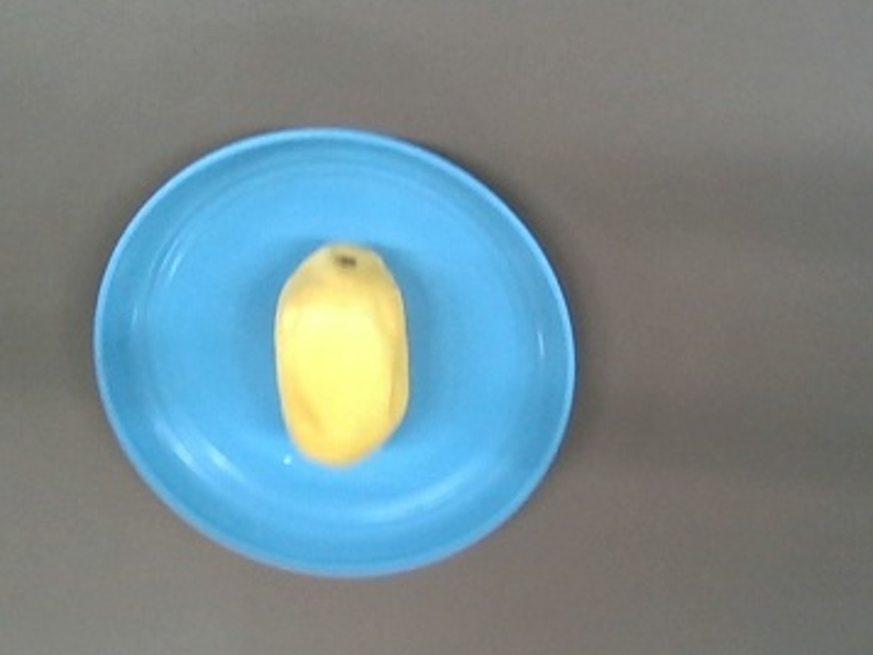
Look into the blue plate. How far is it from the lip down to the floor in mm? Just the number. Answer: 18
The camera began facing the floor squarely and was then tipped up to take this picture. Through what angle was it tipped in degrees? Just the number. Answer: 20
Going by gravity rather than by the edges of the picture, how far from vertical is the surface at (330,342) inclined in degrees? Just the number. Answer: 83
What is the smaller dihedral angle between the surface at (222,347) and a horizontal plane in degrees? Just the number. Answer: 6
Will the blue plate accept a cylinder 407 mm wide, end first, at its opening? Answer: no
